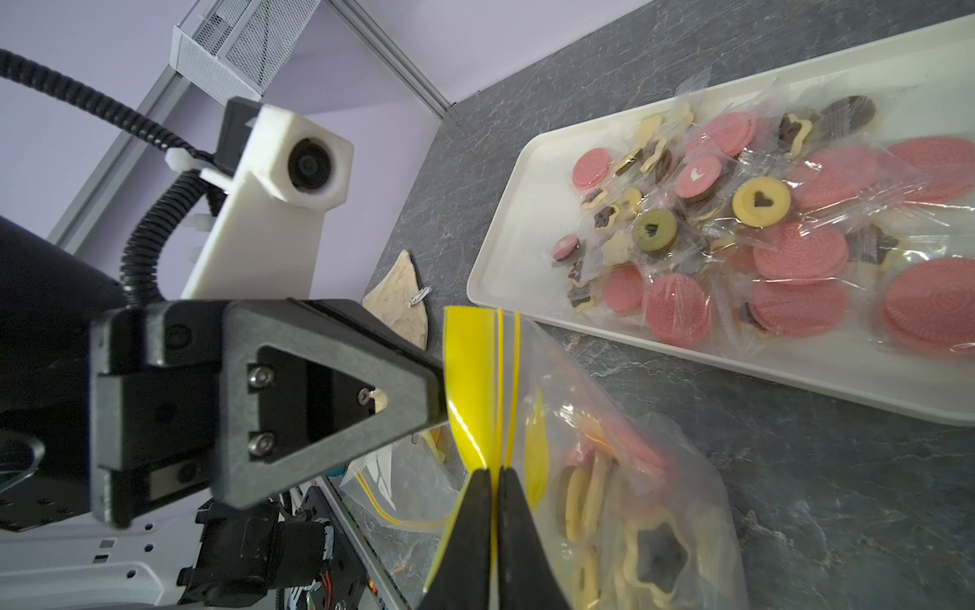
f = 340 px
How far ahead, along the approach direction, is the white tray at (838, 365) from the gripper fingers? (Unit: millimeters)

95

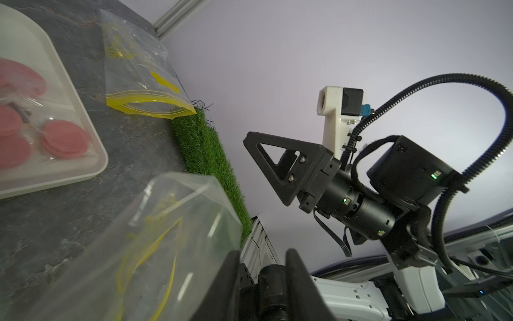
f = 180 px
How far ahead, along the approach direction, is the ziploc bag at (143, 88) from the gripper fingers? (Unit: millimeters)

300

